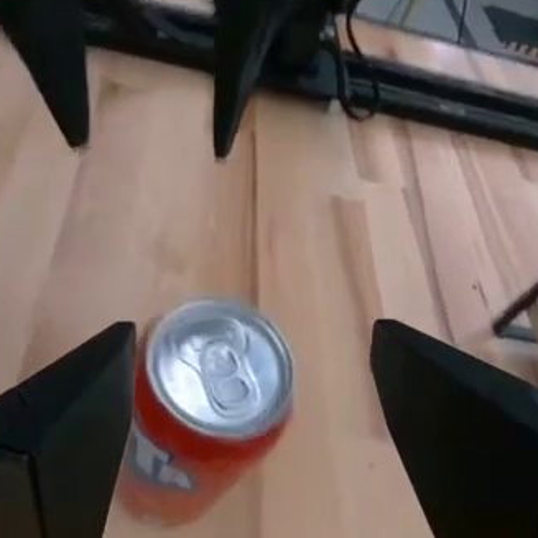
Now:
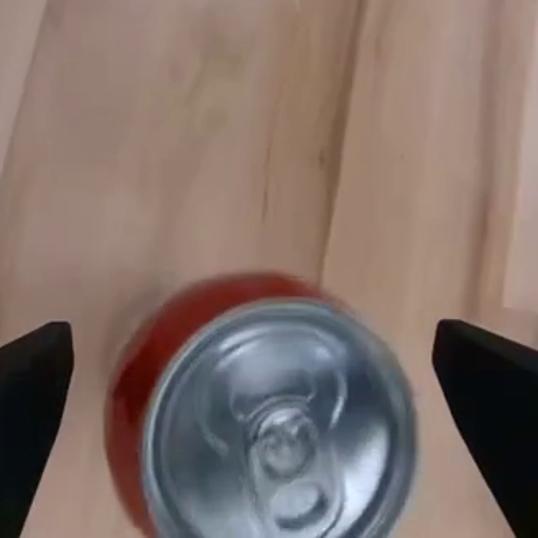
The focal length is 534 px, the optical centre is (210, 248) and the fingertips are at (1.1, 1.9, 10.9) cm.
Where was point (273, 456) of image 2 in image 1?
[215, 366]
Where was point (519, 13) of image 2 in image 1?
[355, 222]
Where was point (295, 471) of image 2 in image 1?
[228, 373]
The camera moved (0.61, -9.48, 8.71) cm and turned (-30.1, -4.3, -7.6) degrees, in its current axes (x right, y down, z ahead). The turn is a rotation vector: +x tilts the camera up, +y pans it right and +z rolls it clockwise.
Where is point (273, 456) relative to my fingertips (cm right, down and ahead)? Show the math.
Match in image 1: (215, 366)
Lens distortion: small
Corrected for the turn = (215, 366) rotated by (30.1, 4.3, 7.6) degrees = (260, 81)
Parallax in y = 81 − 456 = -375 px
Pixels from centre = 81 − 248 = -167 px
Depth = (focal length × move down − pixels from centre × move ahead) / parallax = (534 × (-9.48) − (-167) × 8.71) / (-375) = (-5062.32 − (-1454.57)) / (-375) = -3607.75 / (-375) = 9.6 cm
Right of the camera = (x − centre x) × depth / focal length = (273 − 210) × 9.6 / 534 = 1.1 cm
Down from the camera = (y − centre y) × depth / focal length = (456 − 248) × 9.6 / 534 = 3.7 cm
Offset = (right, down, depth) − fingertips = (1.1, 3.7, 9.6) − (1.1, 1.9, 10.9) = (0.0, 1.8, -1.3) cm
Is that point where the fingertips would close? maybe
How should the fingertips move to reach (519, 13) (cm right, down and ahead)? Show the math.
Match in image 1: (355, 222)
Lens distortion: small
Corrected for the turn = (355, 222) rotated by (30.1, 4.3, 7.6) degrees = (454, -72)
Parallax in y = -72 − 13 = -85 px
Pixels from centre = -72 − 248 = -320 px
Depth = (focal length × move down − pixels from centre × move ahead) / parallax = (534 × (-9.48) − (-320) × 8.71) / (-85) = (-5062.32 − (-2787.2)) / (-85) = -2275.12 / (-85) = 26.8 cm
Right of the camera ≈ 15.8 cm
Down from the camera ≈ -11.9 cm
Offset = (right, down, depth) − fingertips = (15.8, -11.9, 26.8) − (1.1, 1.9, 10.9) = (14.7, -13.8, 15.9) cm
Is that point where the fingertips would close? no
